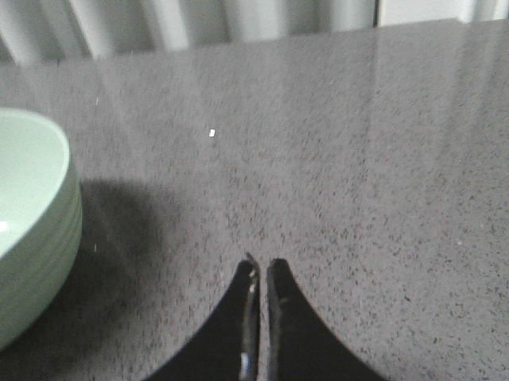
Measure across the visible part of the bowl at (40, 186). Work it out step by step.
Physical size ≈ 13.1 cm
Edges: (40, 115), (40, 313)
Size in the image = 313 - 115 = 198 px
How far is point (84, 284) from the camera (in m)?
0.277
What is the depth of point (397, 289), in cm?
25.0
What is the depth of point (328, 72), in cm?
49.3
